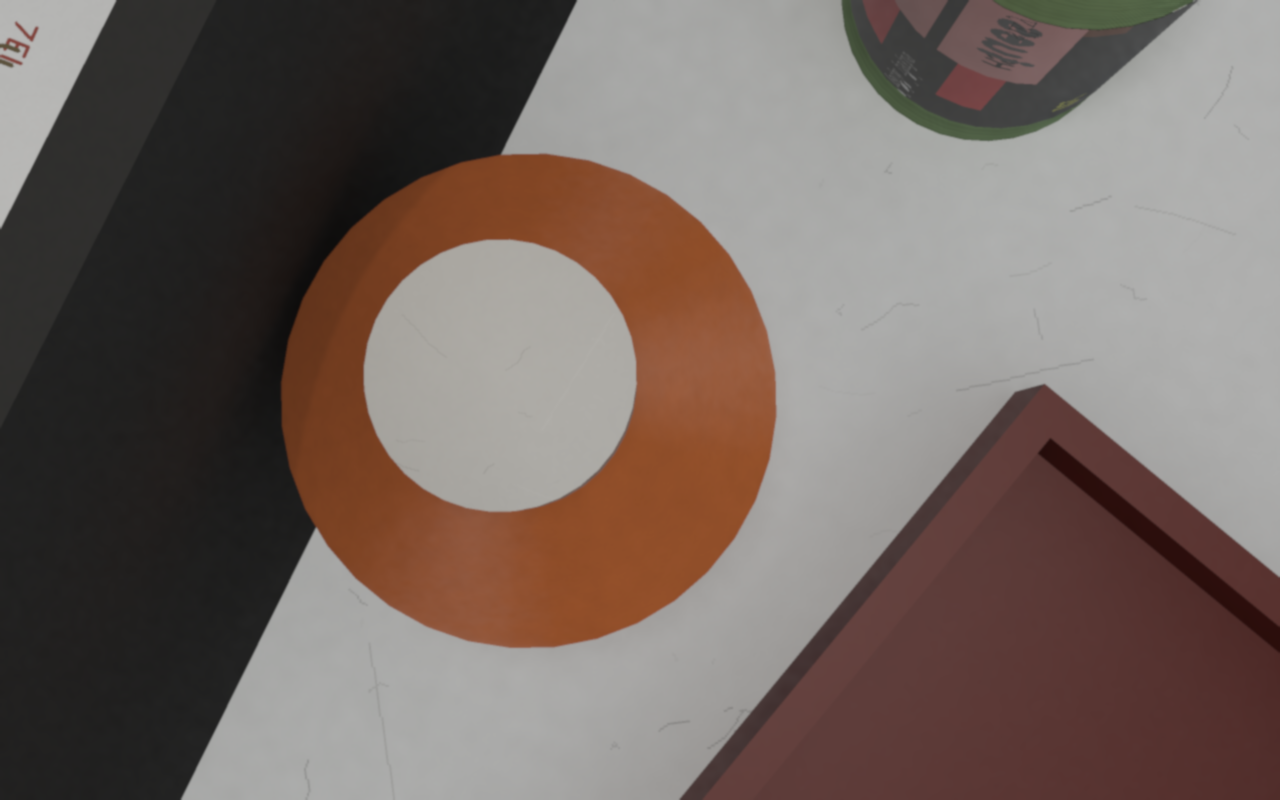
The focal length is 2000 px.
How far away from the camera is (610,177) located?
0.899ft

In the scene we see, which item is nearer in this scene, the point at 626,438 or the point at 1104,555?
the point at 626,438

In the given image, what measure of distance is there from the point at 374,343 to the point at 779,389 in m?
0.195

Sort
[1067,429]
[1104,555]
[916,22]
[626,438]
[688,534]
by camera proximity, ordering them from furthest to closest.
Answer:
[1104,555], [1067,429], [916,22], [688,534], [626,438]

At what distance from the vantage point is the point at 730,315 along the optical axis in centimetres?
26.8

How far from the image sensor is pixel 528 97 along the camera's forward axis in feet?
1.336

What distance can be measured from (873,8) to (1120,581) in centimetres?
12.5

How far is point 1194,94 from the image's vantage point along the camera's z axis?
0.408 m

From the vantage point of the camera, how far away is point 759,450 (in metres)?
0.272

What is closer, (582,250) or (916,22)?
(582,250)

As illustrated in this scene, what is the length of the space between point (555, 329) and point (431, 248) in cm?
4.1

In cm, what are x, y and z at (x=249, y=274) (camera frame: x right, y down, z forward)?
(-4.9, -1.6, 25.0)

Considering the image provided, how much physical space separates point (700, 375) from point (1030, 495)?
163 millimetres

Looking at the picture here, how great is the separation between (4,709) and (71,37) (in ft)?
0.395

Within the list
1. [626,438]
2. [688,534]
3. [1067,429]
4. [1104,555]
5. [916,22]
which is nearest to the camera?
[626,438]

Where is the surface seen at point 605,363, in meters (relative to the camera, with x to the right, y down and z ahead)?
(-0.004, -0.004, 0.219)

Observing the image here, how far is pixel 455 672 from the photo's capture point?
1.322ft

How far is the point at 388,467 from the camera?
24.8 cm

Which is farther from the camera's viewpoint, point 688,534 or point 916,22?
point 916,22

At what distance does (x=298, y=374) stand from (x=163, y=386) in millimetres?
37

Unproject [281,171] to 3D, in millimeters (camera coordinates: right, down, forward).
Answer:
(-43, -28, 241)

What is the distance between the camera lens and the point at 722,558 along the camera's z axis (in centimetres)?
40.4

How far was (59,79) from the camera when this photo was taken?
30.9 cm
